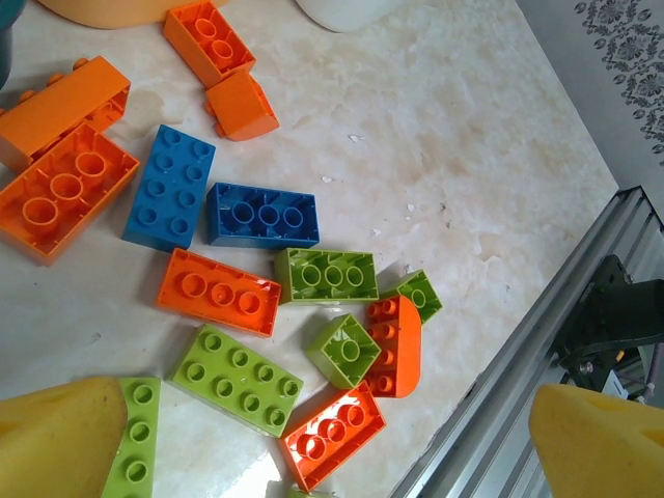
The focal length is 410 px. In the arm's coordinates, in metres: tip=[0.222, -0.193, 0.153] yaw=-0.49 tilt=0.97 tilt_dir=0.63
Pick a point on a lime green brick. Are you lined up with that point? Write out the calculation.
Lime green brick: pixel (133, 446)
Spot straight below the gripper: (177, 407)
Gap right in the image ≈ -0.020 m
Gap up in the image ≈ -0.016 m
Image right, in the arm's axes = (cos(yaw), sin(yaw)) = (cos(-0.49), sin(-0.49)) = (0.882, -0.471)
Image up, in the arm's axes = (-sin(yaw), cos(yaw)) = (0.471, 0.882)
Move = gap right · image right + gap up · image up = -0.020 · (0.882, -0.471) + (-0.016) · (0.471, 0.882) = (-0.025, -0.005) m
New position = tip + move = (0.222, -0.193) + (-0.025, -0.005) = (0.197, -0.198) m
Distance to move = √((-0.025)² + (-0.005)²) = 0.025 m
Lined up (within 0.02 m)? 0.025 ≥ 0.02, so no
